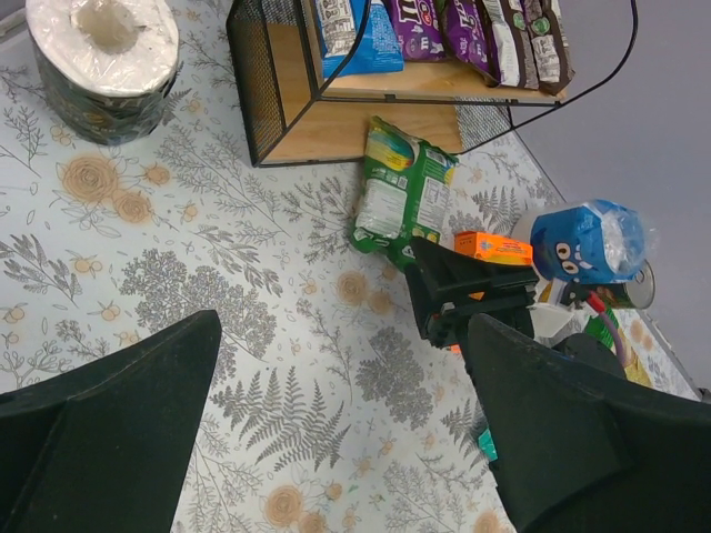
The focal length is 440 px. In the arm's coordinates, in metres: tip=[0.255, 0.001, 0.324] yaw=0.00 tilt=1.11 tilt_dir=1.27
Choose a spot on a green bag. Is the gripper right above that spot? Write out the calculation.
Green bag: at (408, 171)
Going straight down, the gripper lands at: (179, 329)
Gap right in the picture ≈ 0.234 m
Gap up in the picture ≈ 0.187 m
Picture right, in the arm's axes = (cos(yaw), sin(yaw)) = (cos(0.00), sin(0.00)) = (1.000, 0.000)
Picture up, in the arm's axes = (-sin(yaw), cos(yaw)) = (0.000, 1.000)
Move = gap right × picture right + gap up × picture up = 0.234 × (1.000, 0.000) + 0.187 × (0.000, 1.000) = (0.234, 0.187) m
Goal = tip + move = (0.255, 0.001) + (0.234, 0.187) = (0.489, 0.188) m
Length of the move = √(0.234² + 0.187²) = 0.300 m
Lined up (within 0.02 m)? 0.300 ≥ 0.02, so no
